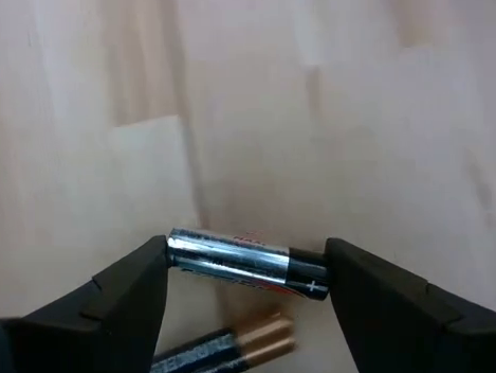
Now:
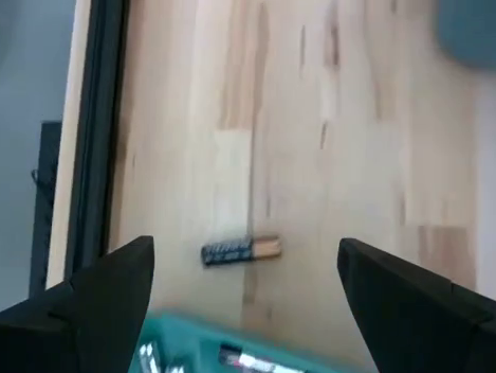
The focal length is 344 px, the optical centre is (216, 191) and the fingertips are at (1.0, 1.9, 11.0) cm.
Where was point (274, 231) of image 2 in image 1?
[267, 301]
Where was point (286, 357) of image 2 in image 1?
out of view
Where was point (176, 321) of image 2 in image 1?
out of view
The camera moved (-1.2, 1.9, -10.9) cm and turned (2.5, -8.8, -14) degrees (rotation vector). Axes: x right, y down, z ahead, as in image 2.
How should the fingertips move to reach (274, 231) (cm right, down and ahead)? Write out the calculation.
In image 1: (267, 301)
Lens distortion: small
Corrected for the turn = (267, 301) rotated by (-2.5, 8.8, 14) degrees = (292, 337)
Disparity in y = 337 - 231 = 106 px
Pixels from centre = 337 - 191 = 146 px
Depth = (focal length · move down - pixels from centre · move ahead) / disparity = (344 · 1.9 - 146 · (-10.9)) / 106 = (653.6 - (-1591.4)) / 106 = 2245 / 106 = 21.2 cm
Right of the camera = (x - centre x) · depth / focal length = (274 - 216) · 21.2 / 344 = 3.6 cm
Down from the camera = (y - centre y) · depth / focal length = (231 - 191) · 21.2 / 344 = 2.5 cm
From the fingertips = (right, down, depth) - fingertips = (3.6, 2.5, 21.2) - (1.0, 1.9, 11.0) = (2.6, 0.6, 10.2) cm
Would the fingertips close on that exact spot? no
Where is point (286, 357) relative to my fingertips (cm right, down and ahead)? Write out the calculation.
In image 1: out of view, so can't triangulate
Depth ≈ 19.2 cm
Right of the camera = (x - centre x) · depth / focal length = (286 - 216) · 19.2 / 344 = 3.9 cm
Down from the camera = (y - centre y) · depth / focal length = (357 - 191) · 19.2 / 344 = 9.3 cm
From the fingertips = (right, down, depth) - fingertips = (3.9, 9.3, 19.2) - (1.0, 1.9, 11.0) = (2.9, 7.4, 8.2) cm
Would the fingertips close on that exact spot? no
